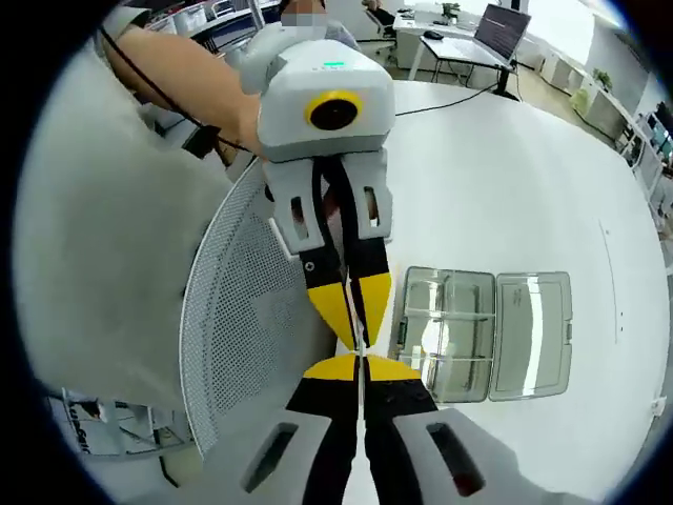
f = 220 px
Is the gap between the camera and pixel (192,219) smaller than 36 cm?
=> yep
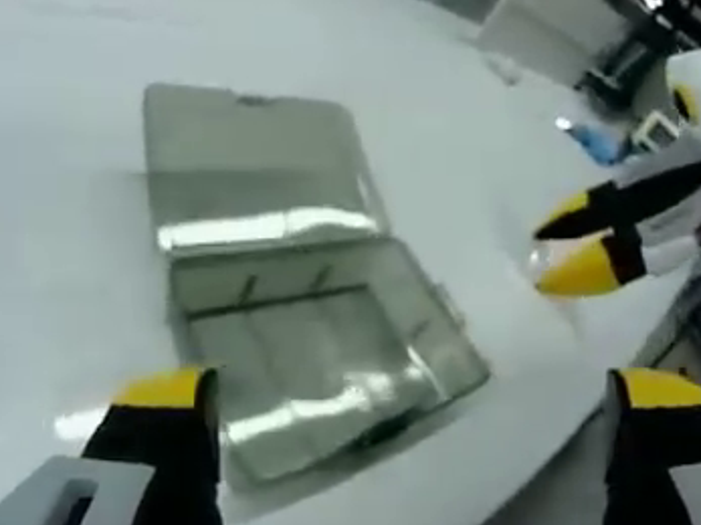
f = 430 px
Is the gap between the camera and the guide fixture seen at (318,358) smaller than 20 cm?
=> nope
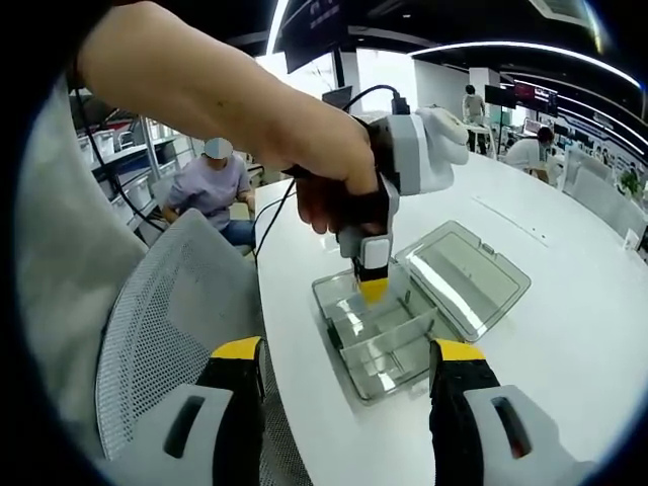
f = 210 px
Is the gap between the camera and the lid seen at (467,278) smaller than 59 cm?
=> yep
